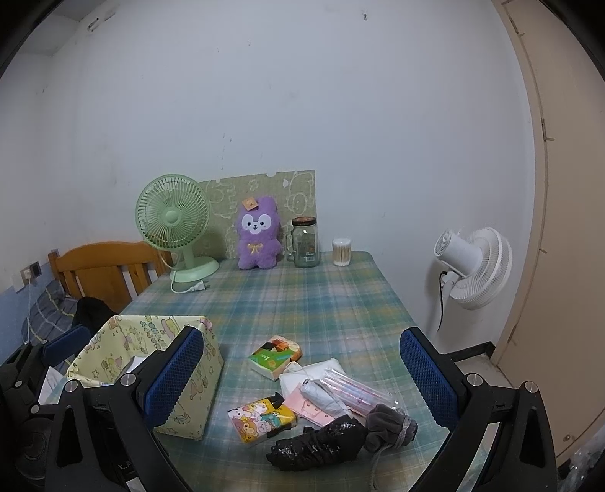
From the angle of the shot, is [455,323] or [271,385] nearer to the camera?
[271,385]

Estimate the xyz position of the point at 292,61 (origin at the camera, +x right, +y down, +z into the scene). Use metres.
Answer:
(-0.033, -0.610, 0.600)

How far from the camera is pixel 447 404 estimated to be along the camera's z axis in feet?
0.187

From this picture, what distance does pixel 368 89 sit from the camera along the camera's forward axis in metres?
0.630

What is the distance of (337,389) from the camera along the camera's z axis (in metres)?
0.248

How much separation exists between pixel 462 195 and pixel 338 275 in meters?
0.590

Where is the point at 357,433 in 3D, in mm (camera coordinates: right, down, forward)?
(57, 189, 179)

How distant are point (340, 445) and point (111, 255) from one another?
105.6 cm

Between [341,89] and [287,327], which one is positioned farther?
[341,89]

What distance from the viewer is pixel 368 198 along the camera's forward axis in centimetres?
74.8

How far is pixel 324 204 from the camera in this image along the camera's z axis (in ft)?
2.479

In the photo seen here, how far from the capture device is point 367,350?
0.351m

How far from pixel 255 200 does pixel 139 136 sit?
1.756 feet

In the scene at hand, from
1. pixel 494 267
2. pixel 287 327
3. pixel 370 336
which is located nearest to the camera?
pixel 370 336

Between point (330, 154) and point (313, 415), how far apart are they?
69.0 cm

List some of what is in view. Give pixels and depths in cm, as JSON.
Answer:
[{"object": "white floor fan", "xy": [474, 265], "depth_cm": 60.0}, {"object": "pink packet", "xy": [307, 407], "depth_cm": 23.2}, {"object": "cartoon tissue pack", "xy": [261, 420], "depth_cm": 21.4}, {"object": "black bag", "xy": [323, 443], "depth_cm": 17.9}, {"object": "green tissue pack", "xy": [275, 357], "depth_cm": 32.1}, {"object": "grey pouch", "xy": [389, 423], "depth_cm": 18.5}]

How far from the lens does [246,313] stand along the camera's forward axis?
48.2 cm

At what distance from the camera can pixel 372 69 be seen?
604mm
